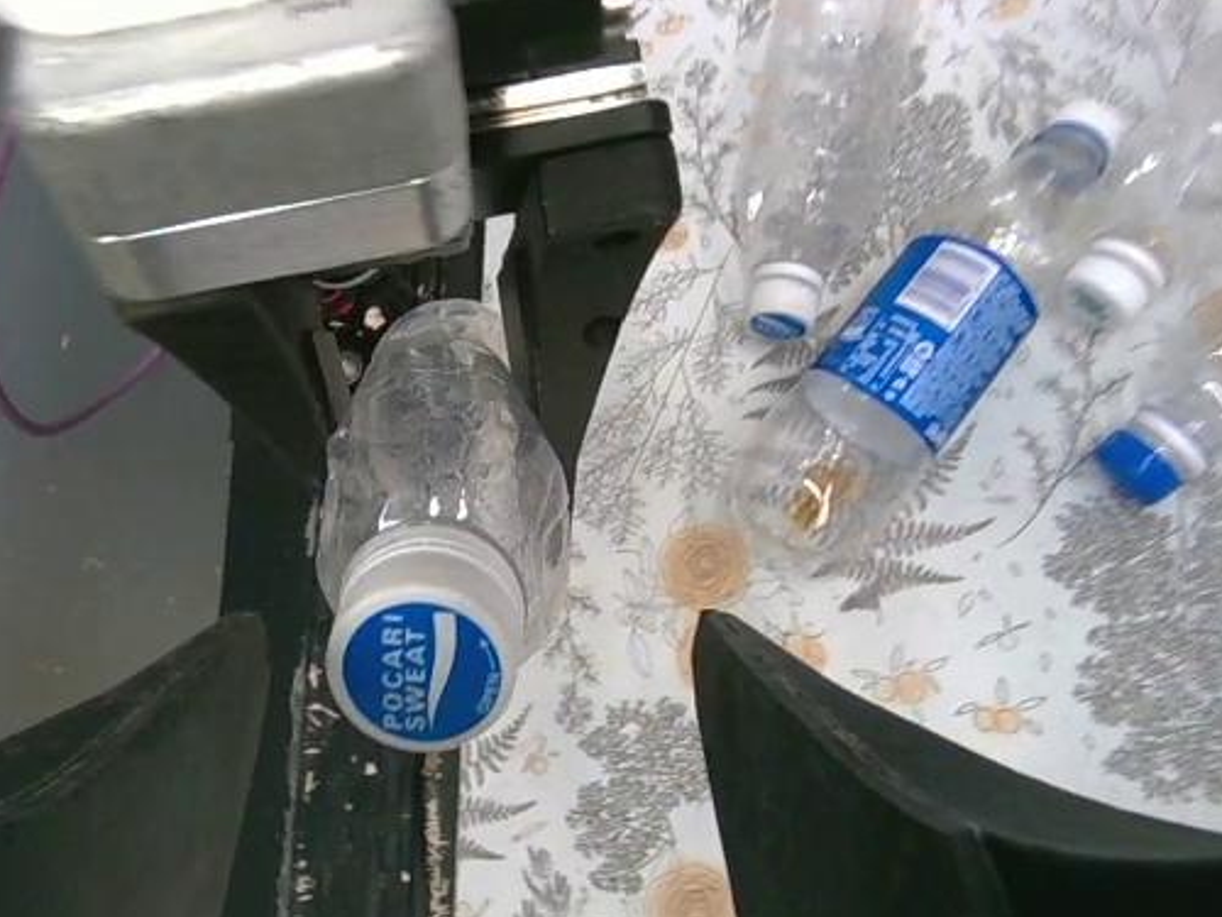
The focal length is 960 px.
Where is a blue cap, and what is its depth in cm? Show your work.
Location: (1137, 468)
Edges: (1107, 437), (1168, 497)
Size in pixels = sqrt((1168 - 1107)^2 + (497 - 437)^2) = 86 px
True size ≈ 3.1 cm
Distance from the camera = focal length * true size / size in pixels = 960 * 3.1 / 86 = 34.6 cm
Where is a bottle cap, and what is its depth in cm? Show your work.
Location: (431, 610)
Edges: (401, 746), (455, 528)
Size in pixels = sqrt((455 - 401)^2 + (746 - 528)^2) = 225 px
True size ≈ 3.6 cm
Distance from the camera = focal length * true size / size in pixels = 960 * 3.6 / 225 = 15.4 cm
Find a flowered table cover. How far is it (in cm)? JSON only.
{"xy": [1079, 634], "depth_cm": 37.5}
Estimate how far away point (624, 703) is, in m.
0.430
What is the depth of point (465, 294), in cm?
52.0
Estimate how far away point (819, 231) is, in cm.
42.5
